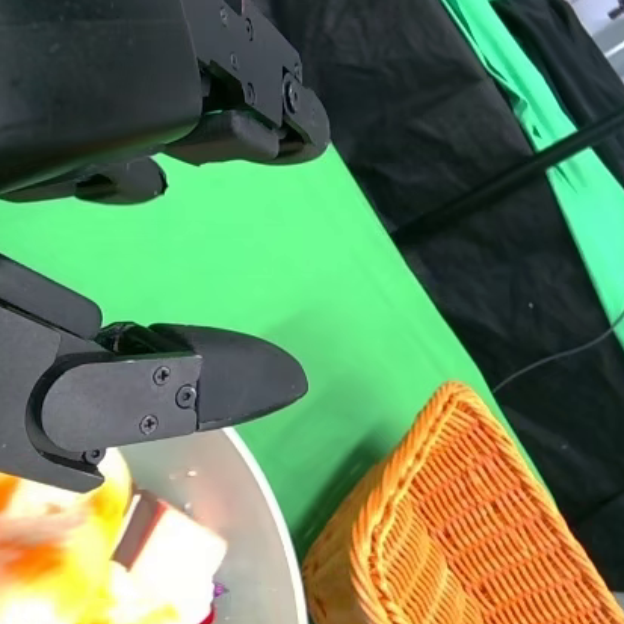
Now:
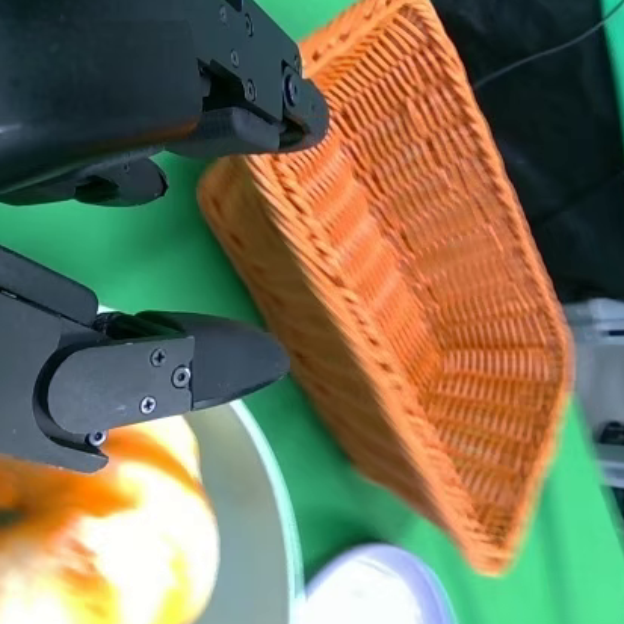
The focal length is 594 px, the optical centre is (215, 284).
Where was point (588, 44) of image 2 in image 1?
[604, 347]
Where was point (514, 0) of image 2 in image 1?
[527, 311]
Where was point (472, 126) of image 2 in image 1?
[531, 492]
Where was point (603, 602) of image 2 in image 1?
out of view
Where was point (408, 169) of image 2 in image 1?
[478, 527]
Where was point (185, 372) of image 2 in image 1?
moved
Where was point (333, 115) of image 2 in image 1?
[401, 481]
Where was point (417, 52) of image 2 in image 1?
[471, 431]
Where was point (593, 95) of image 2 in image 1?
[620, 389]
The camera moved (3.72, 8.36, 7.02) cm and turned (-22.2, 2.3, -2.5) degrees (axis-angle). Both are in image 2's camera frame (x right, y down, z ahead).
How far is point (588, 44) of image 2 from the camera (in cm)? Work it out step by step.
In image 1: (604, 347)
Lens distortion: too large to triangulate
Depth by eye: about 66.8 cm
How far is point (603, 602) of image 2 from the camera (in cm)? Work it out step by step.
In image 1: out of view, so can't triangulate
Depth by eye: about 59.4 cm
